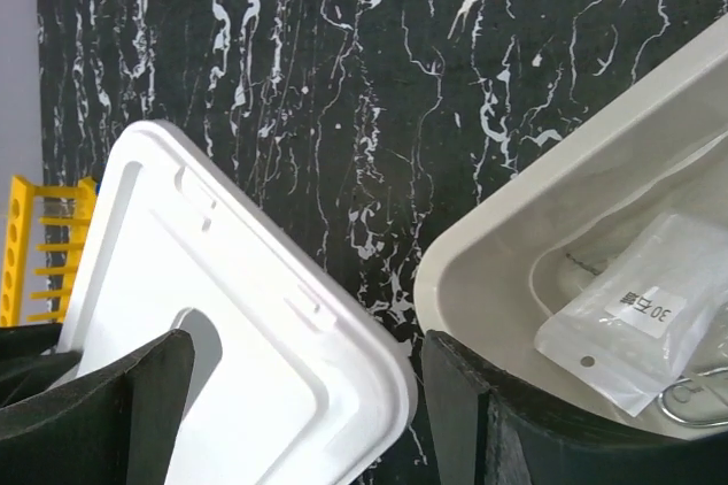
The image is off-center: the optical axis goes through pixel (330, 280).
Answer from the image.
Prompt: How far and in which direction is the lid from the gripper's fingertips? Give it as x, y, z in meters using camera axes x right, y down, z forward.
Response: [-0.007, 0.042, 0.091]

